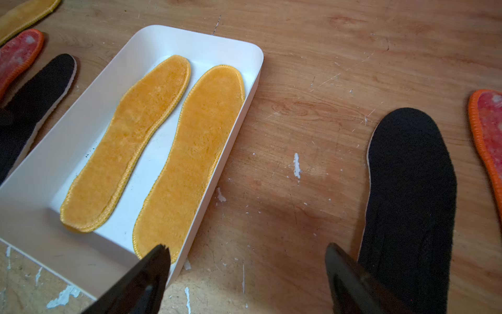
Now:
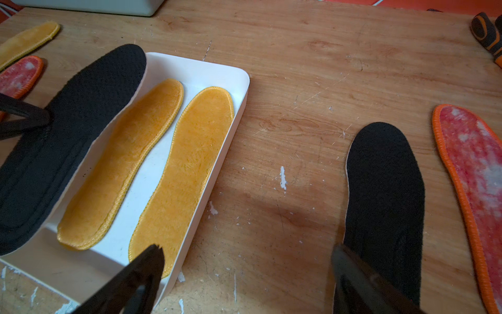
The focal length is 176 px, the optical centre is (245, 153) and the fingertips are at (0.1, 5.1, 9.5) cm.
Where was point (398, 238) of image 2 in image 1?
[425, 236]
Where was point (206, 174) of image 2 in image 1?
[214, 159]
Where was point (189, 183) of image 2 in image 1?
[196, 168]
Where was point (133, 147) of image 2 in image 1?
[137, 128]
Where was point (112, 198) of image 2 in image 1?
[115, 181]
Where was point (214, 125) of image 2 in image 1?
[223, 107]
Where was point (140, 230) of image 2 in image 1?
[144, 215]
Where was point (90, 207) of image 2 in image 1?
[93, 189]
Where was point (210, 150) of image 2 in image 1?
[218, 134]
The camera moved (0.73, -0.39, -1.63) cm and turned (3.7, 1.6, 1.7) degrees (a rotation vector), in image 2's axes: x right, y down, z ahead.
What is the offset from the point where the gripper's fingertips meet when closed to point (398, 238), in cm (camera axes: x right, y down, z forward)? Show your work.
Same point in image 1: (425, 236)
Lens distortion: small
With the camera's turn undone = (425, 236) rotated by (-3.7, -1.6, -1.7) degrees = (423, 242)
Disparity in x = 423 − 398 = 25 px
Pixels from centre = 423 − 245 = 178 px
Depth = (focal length × move right − pixels from centre × move ahead) ÷ disparity = (176 × 0.73 − 178 × (-1.63)) ÷ 25 = (128.48 − (-290.14)) ÷ 25 = 418.62 ÷ 25 = 16.7 cm
Right of the camera ≈ 14.6 cm
Down from the camera ≈ 7.6 cm
Offset = (right, down, depth) − fingertips = (14.6, 7.6, 16.7) − (0.1, 5.1, 9.5) = (14.5, 2.5, 7.2) cm
Is that point where the fingertips would close? no
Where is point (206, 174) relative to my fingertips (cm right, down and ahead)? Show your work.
Same point in image 1: (214, 159)
Lens distortion: small
With the camera's turn undone = (214, 159) rotated by (-3.7, -1.6, -1.7) degrees = (209, 171)
Disparity in x = 209 − 206 = 3 px, too small to triangulate
Depth by eye ≈ 21.0 cm
Right of the camera = (x − centre x) × depth ÷ focal length = (206 − 245) × 21.0 ÷ 176 = -4.7 cm
Down from the camera = (y − centre y) × depth ÷ focal length = (174 − 153) × 21.0 ÷ 176 = 2.5 cm
Offset = (right, down, depth) − fingertips = (-4.7, 2.5, 21.0) − (0.1, 5.1, 9.5) = (-4.8, -2.6, 11.5) cm
Is that point where the fingertips would close? no
